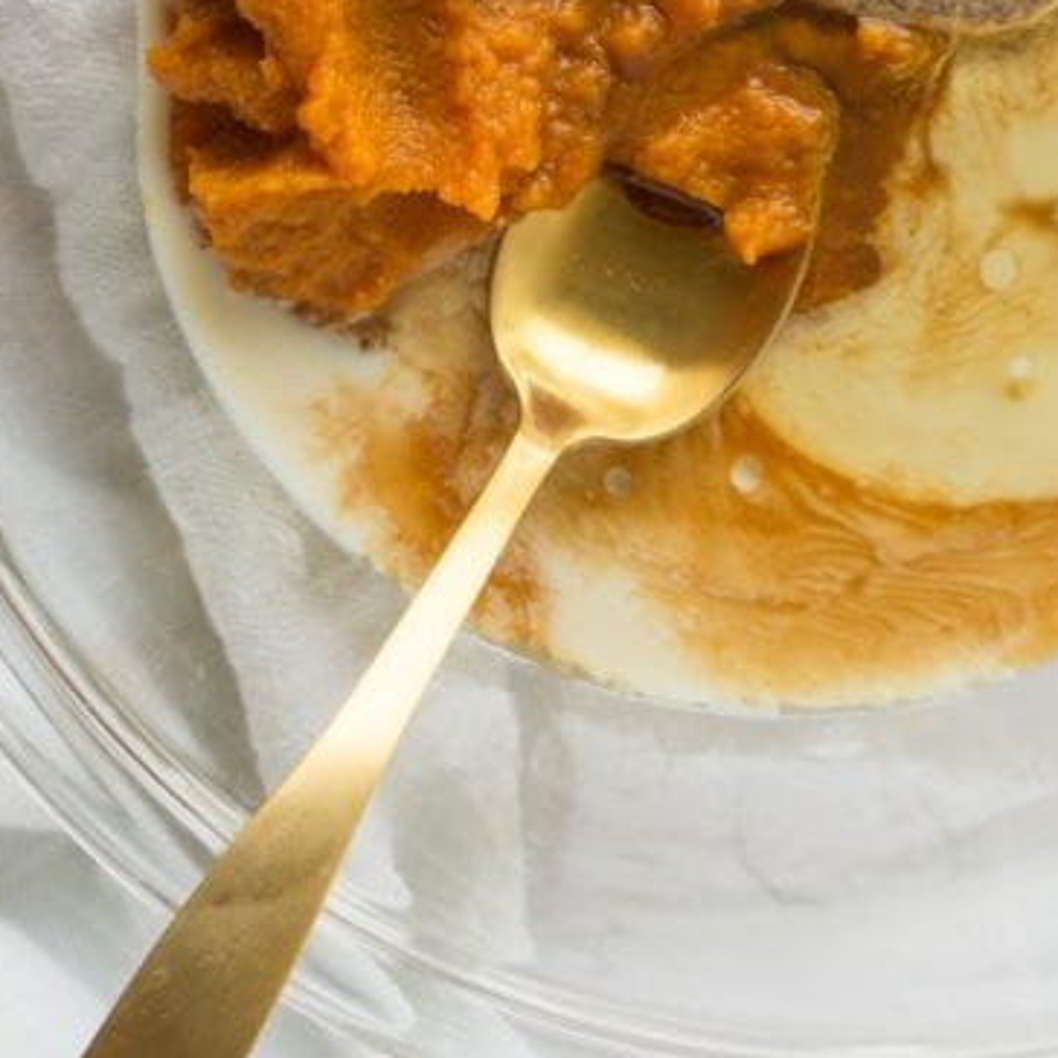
What's the actual width across the spoon bowl at (629,312) in cm? No need to be exact. about 4 centimeters
From this vantage point, how far off is the orange pumpkin puree in cm? No need to be exact. about 42 centimeters
How far back from the lens is the spoon bowl at (629,312) in cm? No need to be exact. about 44 centimeters
